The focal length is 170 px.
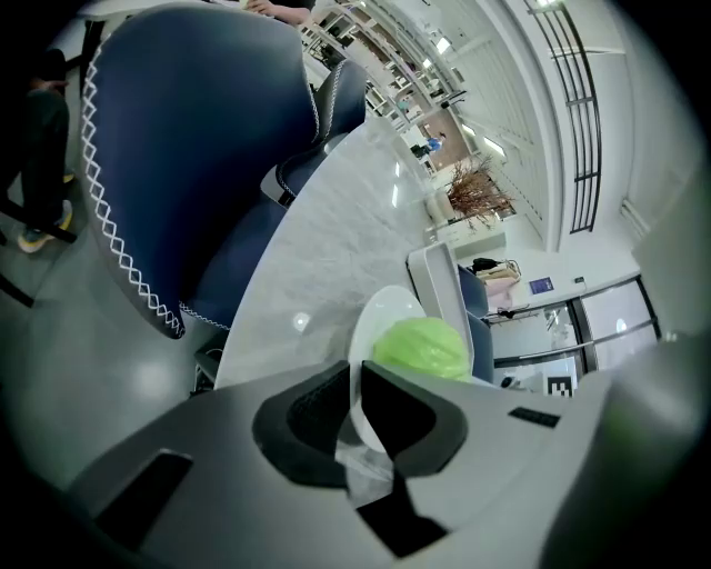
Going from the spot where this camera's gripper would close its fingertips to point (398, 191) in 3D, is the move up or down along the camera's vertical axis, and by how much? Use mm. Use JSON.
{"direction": "up", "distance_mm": 263}

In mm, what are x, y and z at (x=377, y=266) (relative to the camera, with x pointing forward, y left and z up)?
(207, -26, 22)

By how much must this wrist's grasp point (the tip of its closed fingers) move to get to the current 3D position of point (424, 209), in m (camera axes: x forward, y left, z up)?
(0.380, -0.211, 0.291)

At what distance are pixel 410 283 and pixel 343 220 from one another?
151 millimetres

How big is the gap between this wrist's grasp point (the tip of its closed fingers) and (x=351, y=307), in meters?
0.051

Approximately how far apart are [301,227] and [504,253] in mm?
4470

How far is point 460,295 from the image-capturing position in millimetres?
454

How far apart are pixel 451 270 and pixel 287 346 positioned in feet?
1.586

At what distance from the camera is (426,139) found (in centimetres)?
370.3

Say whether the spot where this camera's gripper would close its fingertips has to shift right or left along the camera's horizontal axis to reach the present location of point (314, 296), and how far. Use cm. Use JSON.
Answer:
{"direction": "left", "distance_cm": 4.1}

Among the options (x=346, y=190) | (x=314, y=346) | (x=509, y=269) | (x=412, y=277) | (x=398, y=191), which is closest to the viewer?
(x=314, y=346)

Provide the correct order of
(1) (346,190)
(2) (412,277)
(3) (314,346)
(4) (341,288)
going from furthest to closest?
(2) (412,277), (1) (346,190), (4) (341,288), (3) (314,346)

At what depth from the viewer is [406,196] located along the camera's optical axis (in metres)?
0.379

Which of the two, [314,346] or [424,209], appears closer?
[314,346]

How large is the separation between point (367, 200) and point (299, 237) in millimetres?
143

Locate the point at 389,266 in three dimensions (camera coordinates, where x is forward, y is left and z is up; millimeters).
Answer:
(230, -46, 24)

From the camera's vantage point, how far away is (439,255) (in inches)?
16.68

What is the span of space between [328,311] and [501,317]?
3688mm

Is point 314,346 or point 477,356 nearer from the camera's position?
point 314,346

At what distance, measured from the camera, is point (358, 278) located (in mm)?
175

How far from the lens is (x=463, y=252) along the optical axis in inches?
139.58

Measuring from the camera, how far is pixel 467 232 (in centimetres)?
348.0

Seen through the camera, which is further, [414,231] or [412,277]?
[414,231]

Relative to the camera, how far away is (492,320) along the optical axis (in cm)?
263.3

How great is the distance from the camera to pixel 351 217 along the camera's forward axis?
0.632ft

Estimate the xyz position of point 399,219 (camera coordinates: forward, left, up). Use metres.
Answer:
(0.302, -0.081, 0.122)

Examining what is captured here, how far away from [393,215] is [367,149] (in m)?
0.165
